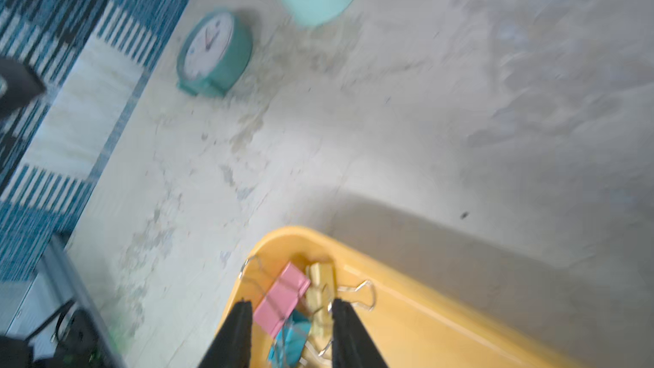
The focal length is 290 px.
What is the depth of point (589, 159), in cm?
19.3
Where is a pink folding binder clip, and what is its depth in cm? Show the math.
Position in the image: (291, 284)
Edges: (268, 290), (294, 308)
Size in the image = sqrt((294 - 268)^2 + (308 - 290)^2) = 32 px
Real size: about 2.6 cm
Depth = focal length * real size / size in the image = 290 * 2.6 / 32 = 23.6 cm
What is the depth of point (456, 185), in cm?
23.0
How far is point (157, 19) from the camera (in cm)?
62.5
